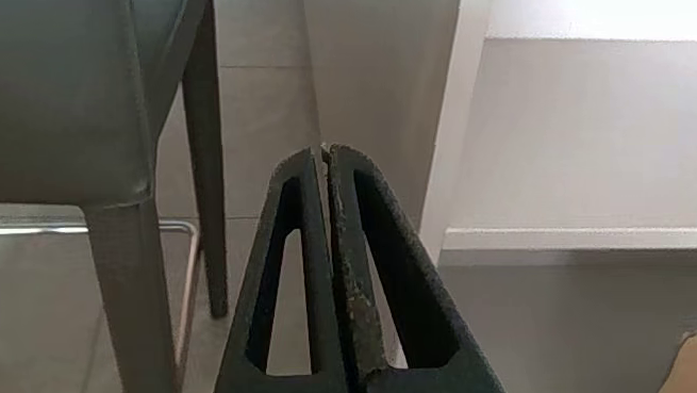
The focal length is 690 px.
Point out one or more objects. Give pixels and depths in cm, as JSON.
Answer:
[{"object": "white end panel", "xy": [455, 82], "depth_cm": 41.3}]

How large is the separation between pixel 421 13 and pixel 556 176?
0.18 m

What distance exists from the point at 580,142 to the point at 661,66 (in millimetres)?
202

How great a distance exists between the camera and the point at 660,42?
2.587ft

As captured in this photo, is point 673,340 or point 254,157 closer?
point 673,340

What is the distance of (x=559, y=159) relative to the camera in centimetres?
57.6

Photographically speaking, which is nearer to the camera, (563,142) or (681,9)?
(563,142)

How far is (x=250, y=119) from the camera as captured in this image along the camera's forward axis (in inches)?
58.75

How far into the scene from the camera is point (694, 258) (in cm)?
103.2

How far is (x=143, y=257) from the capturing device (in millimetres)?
416

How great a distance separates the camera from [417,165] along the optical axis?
19.22 inches

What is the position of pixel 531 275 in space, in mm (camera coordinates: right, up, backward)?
(250, -109, -972)

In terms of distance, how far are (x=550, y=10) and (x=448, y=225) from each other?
0.39 metres

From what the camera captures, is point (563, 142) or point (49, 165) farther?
point (563, 142)

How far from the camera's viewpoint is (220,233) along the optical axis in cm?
93.2

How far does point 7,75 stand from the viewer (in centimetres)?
32.9

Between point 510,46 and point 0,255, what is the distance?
86.8 cm

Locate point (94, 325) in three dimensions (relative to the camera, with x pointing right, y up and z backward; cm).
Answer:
(-38.1, -19.4, -99.3)
